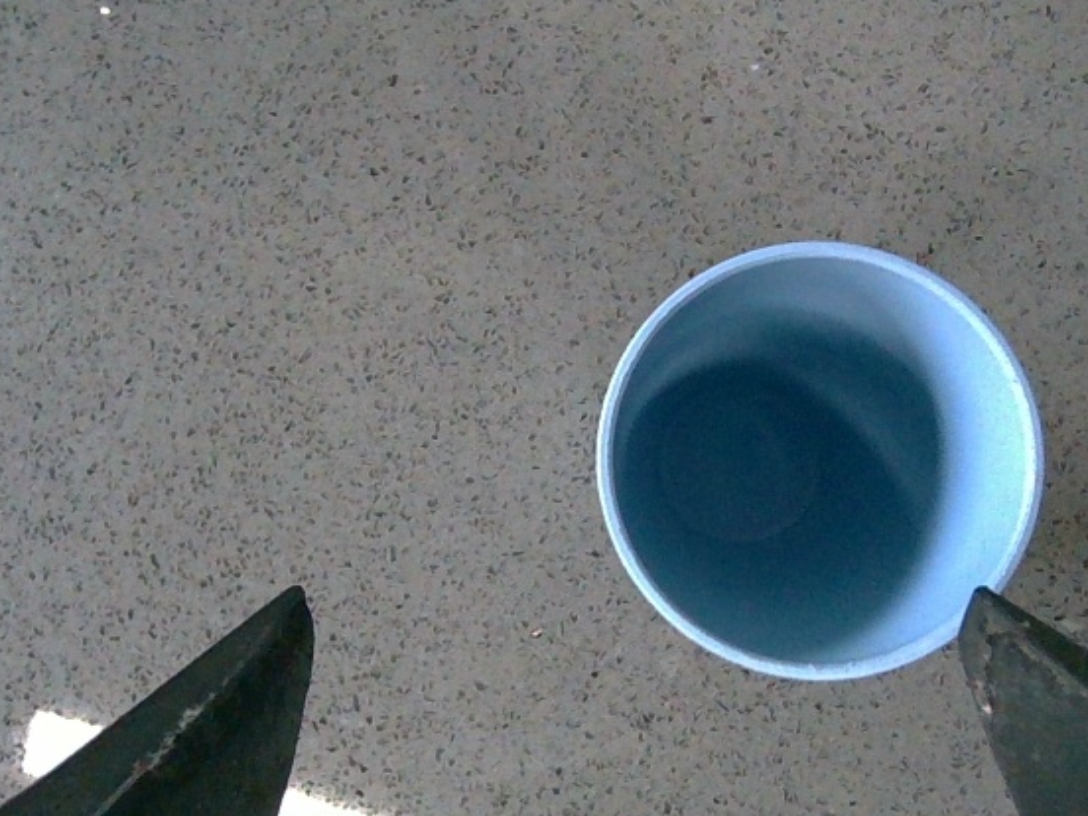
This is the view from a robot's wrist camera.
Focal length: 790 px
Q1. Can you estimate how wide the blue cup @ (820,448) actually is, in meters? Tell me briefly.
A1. Looks like 0.076 m.

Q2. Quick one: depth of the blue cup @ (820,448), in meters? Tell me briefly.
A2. Looks like 0.235 m.

